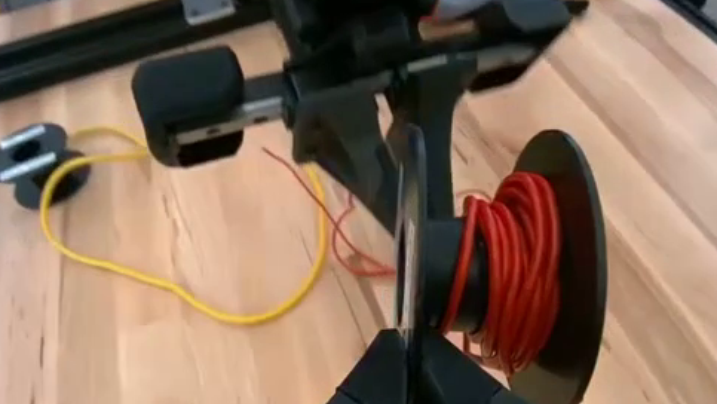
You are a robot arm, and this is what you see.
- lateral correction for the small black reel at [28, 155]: Left
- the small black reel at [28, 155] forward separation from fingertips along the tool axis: 30.2 cm
